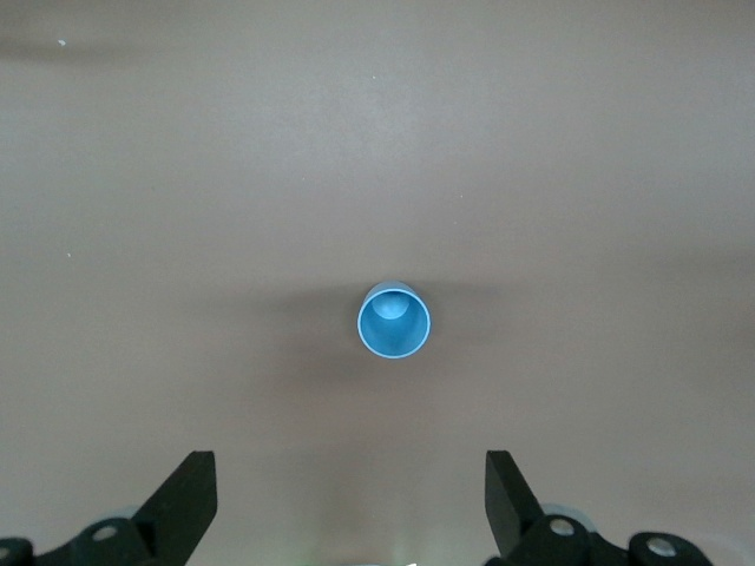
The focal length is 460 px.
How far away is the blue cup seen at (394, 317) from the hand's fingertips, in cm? 42.7
